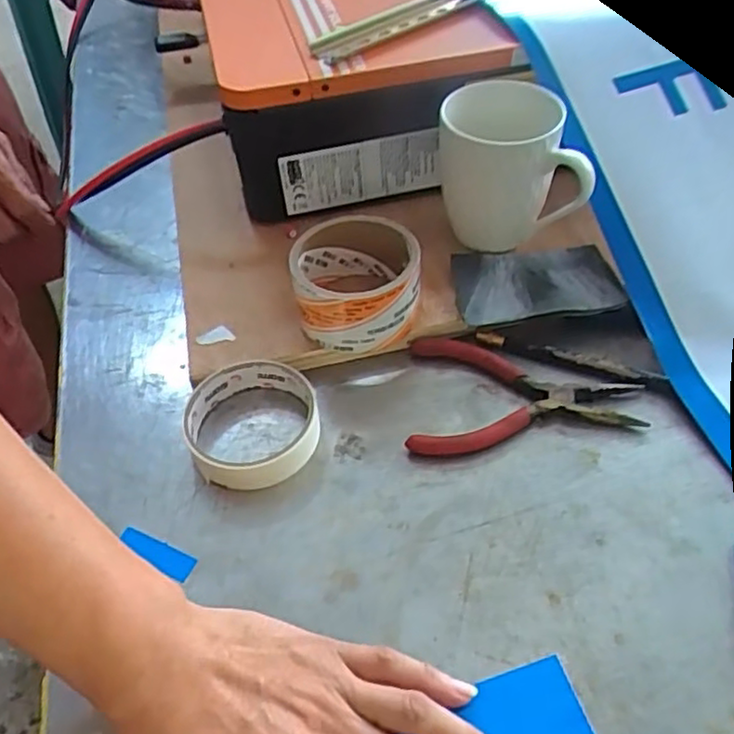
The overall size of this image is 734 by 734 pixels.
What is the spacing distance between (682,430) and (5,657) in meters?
1.11

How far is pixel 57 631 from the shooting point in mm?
282

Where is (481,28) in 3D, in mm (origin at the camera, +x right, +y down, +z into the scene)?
(85, -251, 504)

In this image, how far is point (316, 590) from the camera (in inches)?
14.55

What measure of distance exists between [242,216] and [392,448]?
24.3 cm

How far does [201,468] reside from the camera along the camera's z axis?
16.27 inches

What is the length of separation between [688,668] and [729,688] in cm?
1.9

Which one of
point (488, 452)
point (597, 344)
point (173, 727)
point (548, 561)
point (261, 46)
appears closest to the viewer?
point (173, 727)

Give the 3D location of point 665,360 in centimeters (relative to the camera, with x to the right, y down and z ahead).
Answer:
(19.1, -0.4, 43.6)

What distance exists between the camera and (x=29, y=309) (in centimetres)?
110.5

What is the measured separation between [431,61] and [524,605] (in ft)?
1.20

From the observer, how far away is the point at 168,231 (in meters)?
0.58

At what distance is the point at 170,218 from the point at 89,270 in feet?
0.27

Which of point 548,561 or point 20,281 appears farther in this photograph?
point 20,281

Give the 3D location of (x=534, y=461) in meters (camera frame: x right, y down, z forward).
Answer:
(0.101, 0.057, 0.411)

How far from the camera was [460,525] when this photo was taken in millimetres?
390

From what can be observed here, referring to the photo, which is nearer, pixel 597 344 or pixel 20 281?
pixel 597 344

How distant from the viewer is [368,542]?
0.39 m

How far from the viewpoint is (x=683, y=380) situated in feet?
1.41

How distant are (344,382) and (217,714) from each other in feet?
0.77

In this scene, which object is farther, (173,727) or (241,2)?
(241,2)

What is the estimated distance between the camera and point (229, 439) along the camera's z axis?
1.440 feet

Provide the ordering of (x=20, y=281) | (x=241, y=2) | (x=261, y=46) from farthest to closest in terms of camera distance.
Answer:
(x=20, y=281)
(x=261, y=46)
(x=241, y=2)
